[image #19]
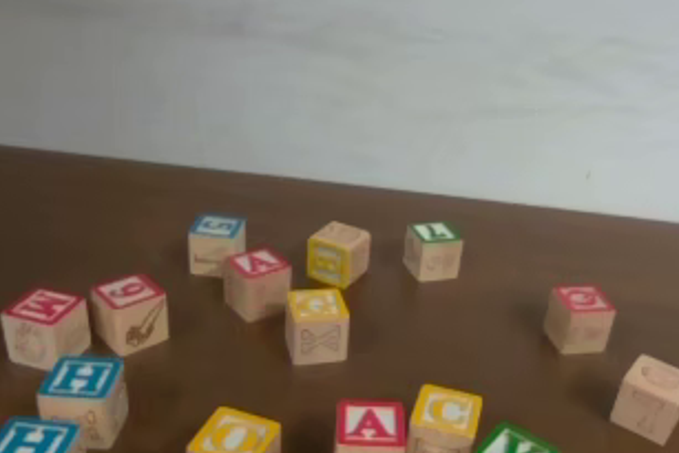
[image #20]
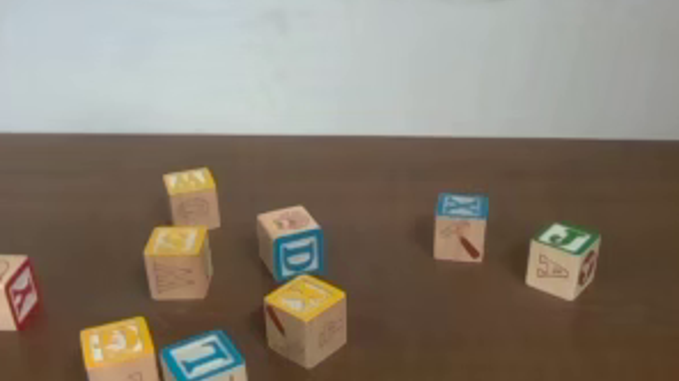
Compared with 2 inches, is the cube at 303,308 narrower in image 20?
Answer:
yes
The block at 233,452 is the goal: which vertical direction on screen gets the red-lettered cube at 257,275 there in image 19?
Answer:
down
